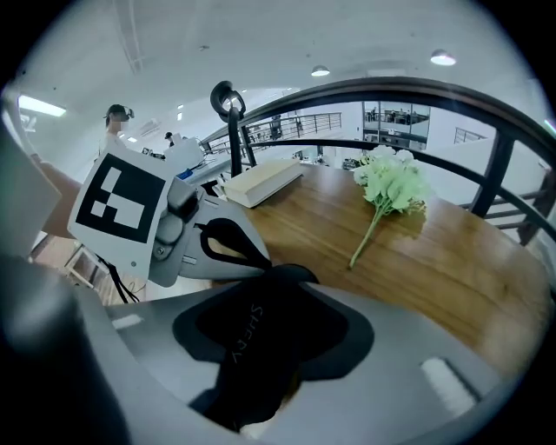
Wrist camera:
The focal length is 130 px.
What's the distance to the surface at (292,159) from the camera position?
I'd say 0.396 metres.

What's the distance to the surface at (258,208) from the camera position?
I'd say 0.310 metres.

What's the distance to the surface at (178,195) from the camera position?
I'd say 0.091 metres.

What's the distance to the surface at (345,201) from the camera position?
I'd say 0.257 metres.

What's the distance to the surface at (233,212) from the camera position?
I'd say 0.149 metres.

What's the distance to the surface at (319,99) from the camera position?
I'd say 0.394 metres.

